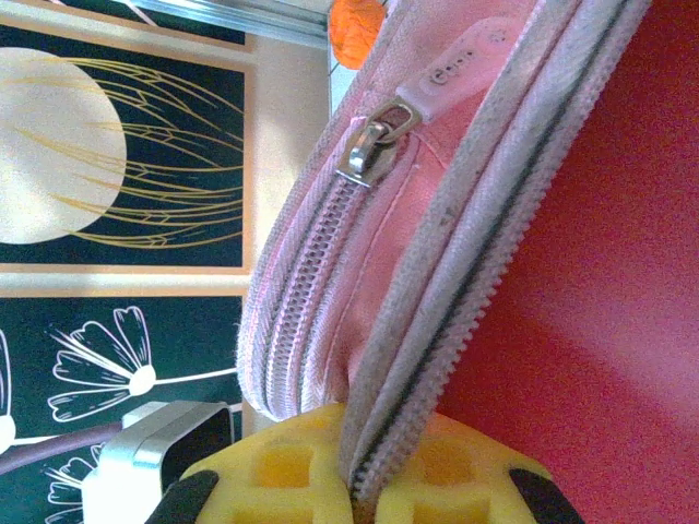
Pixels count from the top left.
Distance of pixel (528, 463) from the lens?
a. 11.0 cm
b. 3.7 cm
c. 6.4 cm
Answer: c
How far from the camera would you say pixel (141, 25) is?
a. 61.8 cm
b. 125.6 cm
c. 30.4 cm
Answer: a
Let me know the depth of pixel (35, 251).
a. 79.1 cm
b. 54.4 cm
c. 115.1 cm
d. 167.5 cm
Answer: b
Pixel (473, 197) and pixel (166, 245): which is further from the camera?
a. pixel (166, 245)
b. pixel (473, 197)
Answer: a
